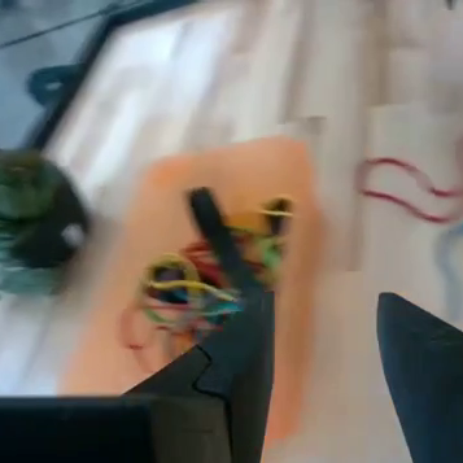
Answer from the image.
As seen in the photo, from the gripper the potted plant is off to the left.
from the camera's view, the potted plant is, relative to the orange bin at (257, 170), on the left.
